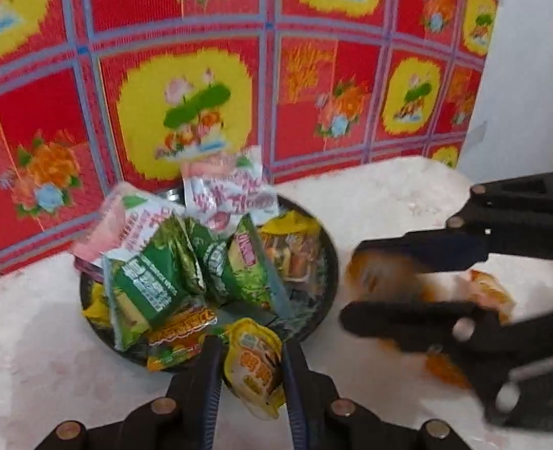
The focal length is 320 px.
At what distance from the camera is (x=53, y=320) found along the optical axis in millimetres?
168

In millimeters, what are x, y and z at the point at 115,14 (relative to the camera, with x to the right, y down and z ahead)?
(-103, -150, 159)

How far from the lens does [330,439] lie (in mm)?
65

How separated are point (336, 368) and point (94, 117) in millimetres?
237

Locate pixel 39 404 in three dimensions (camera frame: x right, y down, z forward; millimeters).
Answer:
(-137, 101, 121)

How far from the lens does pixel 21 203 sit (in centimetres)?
19.1

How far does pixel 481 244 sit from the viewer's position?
0.358 ft

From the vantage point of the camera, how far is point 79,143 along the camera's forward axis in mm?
199

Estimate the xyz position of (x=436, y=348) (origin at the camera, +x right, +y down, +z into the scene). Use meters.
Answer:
(0.055, 0.039, 0.090)

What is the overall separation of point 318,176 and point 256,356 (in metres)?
0.250

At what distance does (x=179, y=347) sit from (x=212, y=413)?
71mm

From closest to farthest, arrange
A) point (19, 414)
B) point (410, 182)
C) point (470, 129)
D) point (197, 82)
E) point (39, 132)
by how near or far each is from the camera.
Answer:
point (19, 414)
point (39, 132)
point (197, 82)
point (410, 182)
point (470, 129)

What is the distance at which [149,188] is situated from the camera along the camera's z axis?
0.258 metres

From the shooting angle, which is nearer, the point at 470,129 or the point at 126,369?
the point at 126,369

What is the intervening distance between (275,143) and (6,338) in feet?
0.944

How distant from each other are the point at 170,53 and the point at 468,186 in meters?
0.342

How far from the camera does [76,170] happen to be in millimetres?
209

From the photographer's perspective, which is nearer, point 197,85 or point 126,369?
point 126,369

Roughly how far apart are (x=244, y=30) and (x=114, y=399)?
0.895ft

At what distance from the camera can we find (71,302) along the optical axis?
182 millimetres

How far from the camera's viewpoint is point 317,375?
92 mm

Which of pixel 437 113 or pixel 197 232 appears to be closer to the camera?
pixel 197 232

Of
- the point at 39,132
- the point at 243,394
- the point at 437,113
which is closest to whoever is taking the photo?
the point at 243,394
